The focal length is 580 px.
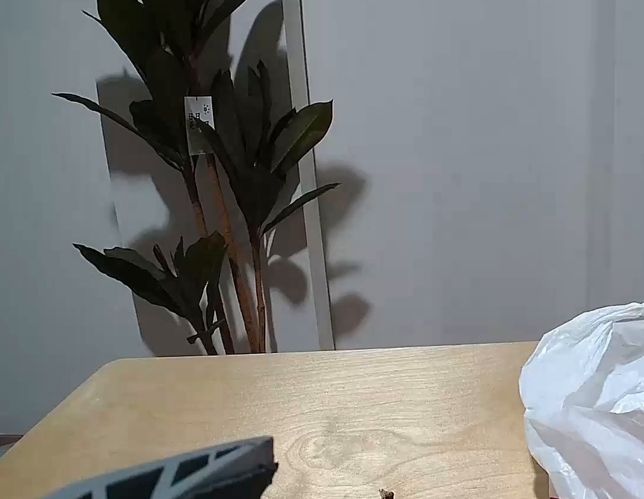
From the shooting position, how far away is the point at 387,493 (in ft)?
1.221

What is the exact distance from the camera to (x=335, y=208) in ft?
5.693

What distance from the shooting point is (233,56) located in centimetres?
147.7

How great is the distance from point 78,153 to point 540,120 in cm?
134.3

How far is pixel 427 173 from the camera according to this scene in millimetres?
1658

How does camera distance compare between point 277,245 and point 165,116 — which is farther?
point 277,245

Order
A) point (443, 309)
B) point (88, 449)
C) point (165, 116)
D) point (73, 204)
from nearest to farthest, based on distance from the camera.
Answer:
point (88, 449) → point (165, 116) → point (443, 309) → point (73, 204)

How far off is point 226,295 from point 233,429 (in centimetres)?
105.7

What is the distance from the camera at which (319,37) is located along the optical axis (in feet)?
5.343

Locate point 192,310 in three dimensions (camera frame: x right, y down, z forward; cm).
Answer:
(-29.8, 13.6, 139.6)

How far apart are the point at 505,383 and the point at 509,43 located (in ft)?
4.236

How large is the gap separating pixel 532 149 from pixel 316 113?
630 mm

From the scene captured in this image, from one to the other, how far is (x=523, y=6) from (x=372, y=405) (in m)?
1.376

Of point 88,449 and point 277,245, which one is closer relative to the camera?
point 88,449

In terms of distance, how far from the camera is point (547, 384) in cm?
35.8

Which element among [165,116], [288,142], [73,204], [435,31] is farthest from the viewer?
[73,204]

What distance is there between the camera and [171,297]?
1.381 metres

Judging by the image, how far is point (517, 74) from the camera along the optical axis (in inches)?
60.84

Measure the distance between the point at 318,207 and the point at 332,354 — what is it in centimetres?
112.2

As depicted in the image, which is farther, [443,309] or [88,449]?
[443,309]

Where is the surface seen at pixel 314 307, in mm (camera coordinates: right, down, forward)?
(-31, 156, 1615)

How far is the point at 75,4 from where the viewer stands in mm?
1721

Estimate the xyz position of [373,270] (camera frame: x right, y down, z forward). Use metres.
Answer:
(0.142, 0.061, 1.757)
